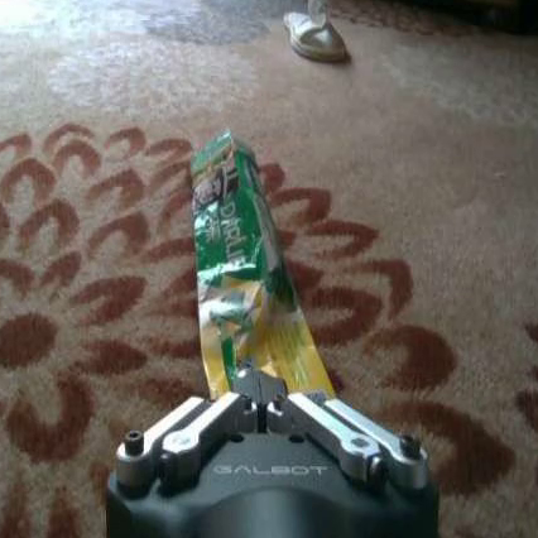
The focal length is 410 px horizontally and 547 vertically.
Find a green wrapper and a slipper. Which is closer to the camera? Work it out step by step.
Green wrapper: pixel (238, 265), depth ≈ 29.0 cm
Slipper: pixel (313, 33), depth ≈ 78.7 cm
Depths: 29.0 < 78.7
Closer: green wrapper
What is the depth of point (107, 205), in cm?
37.7
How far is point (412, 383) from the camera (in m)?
0.253
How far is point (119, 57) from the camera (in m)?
0.702
